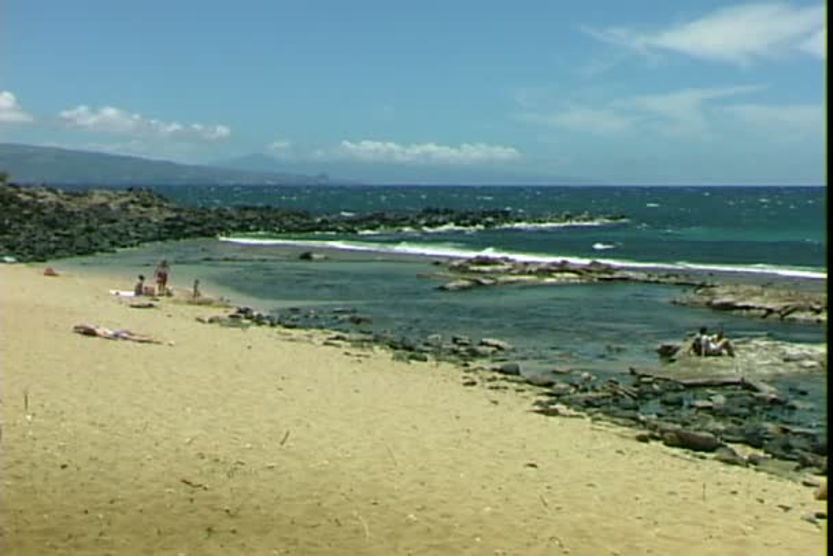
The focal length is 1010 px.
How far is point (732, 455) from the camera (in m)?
11.87
